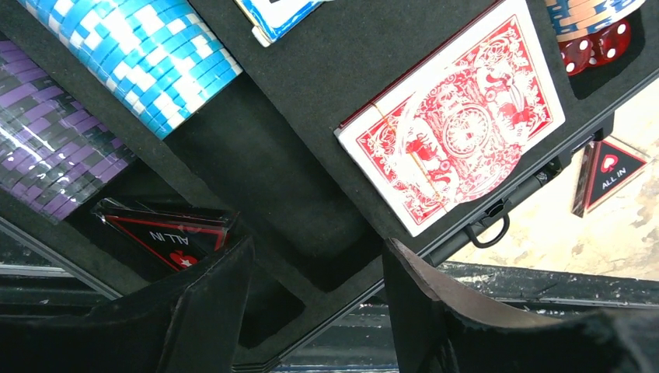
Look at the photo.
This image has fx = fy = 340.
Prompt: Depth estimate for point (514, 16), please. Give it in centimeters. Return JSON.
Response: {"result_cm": 13.2}

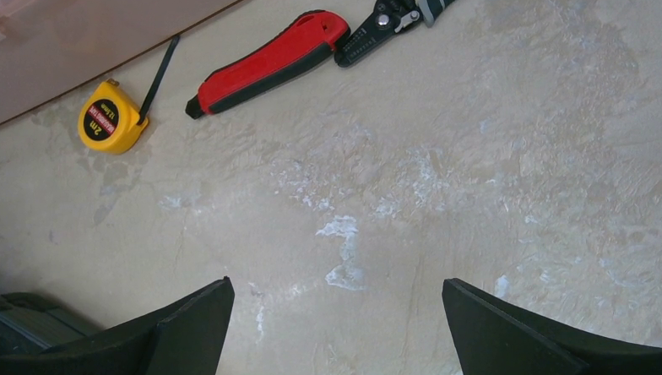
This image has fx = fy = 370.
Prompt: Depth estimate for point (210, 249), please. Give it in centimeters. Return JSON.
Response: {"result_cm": 32.0}

